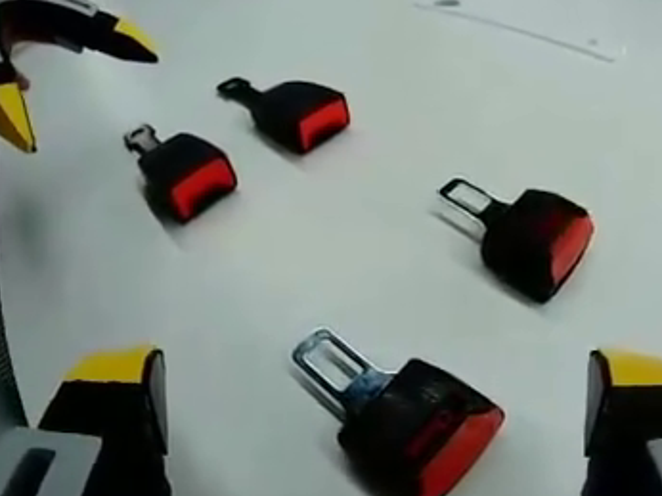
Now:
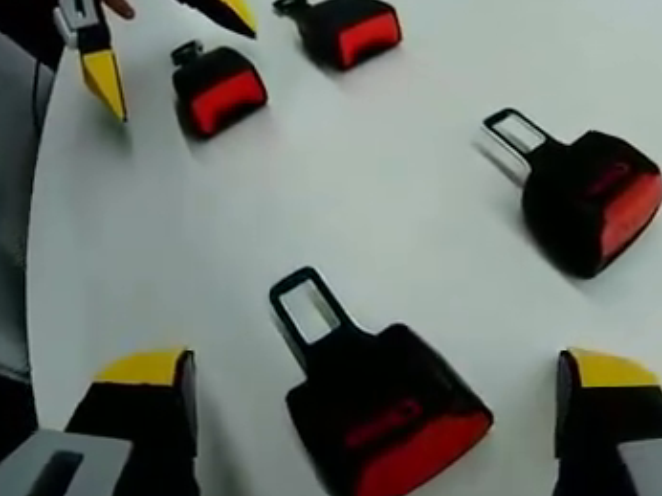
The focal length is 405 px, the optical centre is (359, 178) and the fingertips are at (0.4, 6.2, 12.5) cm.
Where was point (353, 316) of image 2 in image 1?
[372, 363]
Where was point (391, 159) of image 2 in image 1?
[363, 230]
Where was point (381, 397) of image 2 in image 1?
[422, 412]
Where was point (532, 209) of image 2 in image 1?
[491, 256]
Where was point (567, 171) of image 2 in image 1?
[514, 224]
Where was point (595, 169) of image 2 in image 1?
[539, 218]
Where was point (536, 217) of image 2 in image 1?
[495, 261]
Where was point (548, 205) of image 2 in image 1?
[507, 250]
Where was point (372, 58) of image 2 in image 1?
[326, 141]
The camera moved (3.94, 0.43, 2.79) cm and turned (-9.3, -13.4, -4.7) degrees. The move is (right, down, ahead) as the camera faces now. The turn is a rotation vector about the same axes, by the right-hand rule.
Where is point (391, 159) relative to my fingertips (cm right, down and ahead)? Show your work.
Same point in image 1: (363, 230)
Lens distortion: small
Without the rotation = (363, 230) rotated by (9.3, 13.4, 4.7) degrees = (458, 168)
Parallax in x = 458 − 391 = 67 px
Pixels from centre = 458 − 359 = 99 px
Depth = (focal length × move right − pixels from centre × move ahead) ÷ parallax = (405 × 3.94 − 99 × 2.79) ÷ 67 = (1595.7 − 276.21) ÷ 67 = 1319.49 ÷ 67 = 19.7 cm
Right of the camera = (x − centre x) × depth ÷ focal length = (391 − 359) × 19.7 ÷ 405 = 1.6 cm
Down from the camera = (y − centre y) × depth ÷ focal length = (159 − 178) × 19.7 ÷ 405 = -0.9 cm
Offset = (right, down, depth) − fingertips = (1.6, -0.9, 19.7) − (0.4, 6.2, 12.5) = (1.2, -7.1, 7.2) cm
Between the fingers? no
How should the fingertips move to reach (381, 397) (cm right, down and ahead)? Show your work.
Same point in image 1: (422, 412)
Lens distortion: large, but it mostly cancels out here
Without the rotation = (422, 412) rotated by (9.3, 13.4, 4.7) degrees = (498, 350)
Parallax in x = 498 − 381 = 117 px
Pixels from centre = 498 − 359 = 139 px
Depth = (focal length × move right − pixels from centre × move ahead) ÷ parallax = (405 × 3.94 − 139 × 2.79) ÷ 117 = (1595.7 − 387.81) ÷ 117 = 1207.89 ÷ 117 = 10.3 cm
Right of the camera ≈ 0.6 cm
Down from the camera ≈ 6.2 cm
Offset = (right, down, depth) − fingertips = (0.6, 6.2, 10.3) − (0.4, 6.2, 12.5) = (0.2, 0.0, -2.2) cm
Between the fingers? yes
